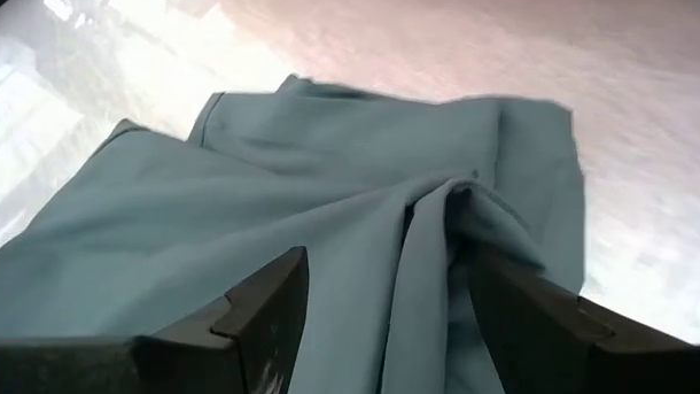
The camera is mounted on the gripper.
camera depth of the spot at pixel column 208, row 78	28 cm.
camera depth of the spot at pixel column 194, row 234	22 cm.
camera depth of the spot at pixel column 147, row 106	29 cm.
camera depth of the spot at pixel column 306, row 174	22 cm.
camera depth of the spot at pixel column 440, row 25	24 cm.
